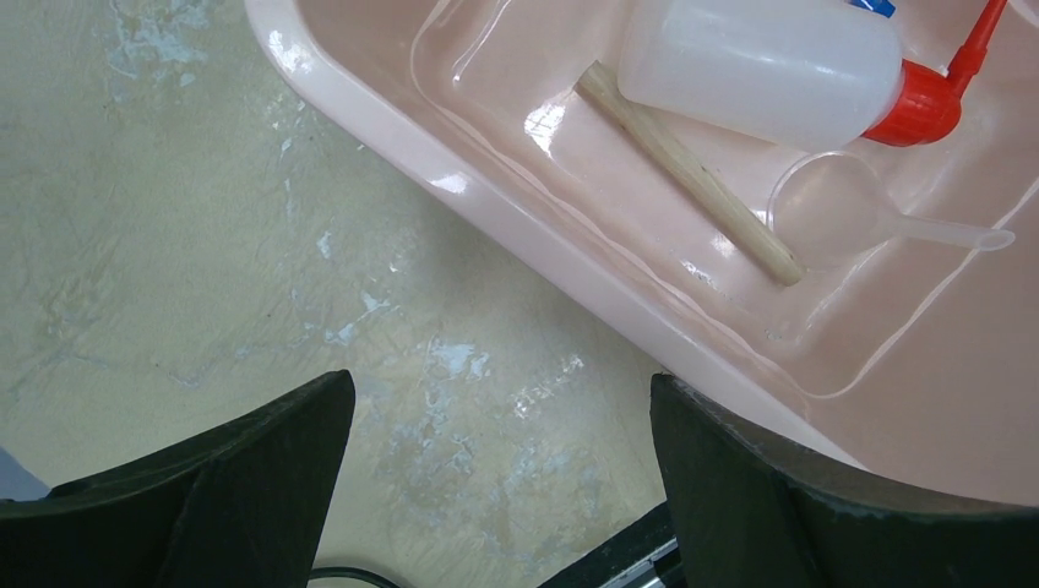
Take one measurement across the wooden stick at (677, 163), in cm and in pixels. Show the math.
True size ≈ 15.3 cm
Endpoints: (585, 72), (797, 281)
Size in pixels = √((797 − 585)² + (281 − 72)²) = 298 px
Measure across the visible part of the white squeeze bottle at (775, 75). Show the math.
True size ≈ 15.1 cm
Endpoints: (618, 75), (972, 75)
Size in pixels = 972 − 618 = 354 px
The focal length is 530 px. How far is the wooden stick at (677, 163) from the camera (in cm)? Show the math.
Depth = focal length × true size / size in pixels = 530 × 15.3 / 298 = 27.2 cm
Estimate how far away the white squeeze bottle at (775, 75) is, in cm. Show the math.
Depth = focal length × true size / size in pixels = 530 × 15.1 / 354 = 22.6 cm
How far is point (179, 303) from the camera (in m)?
0.274
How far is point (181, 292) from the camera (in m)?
0.273
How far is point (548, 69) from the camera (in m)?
0.252
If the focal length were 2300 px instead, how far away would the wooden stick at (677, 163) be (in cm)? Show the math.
Depth = focal length × true size / size in pixels = 2300 × 15.3 / 298 = 118.1 cm
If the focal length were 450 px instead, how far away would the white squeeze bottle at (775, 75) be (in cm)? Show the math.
Depth = focal length × true size / size in pixels = 450 × 15.1 / 354 = 19.2 cm
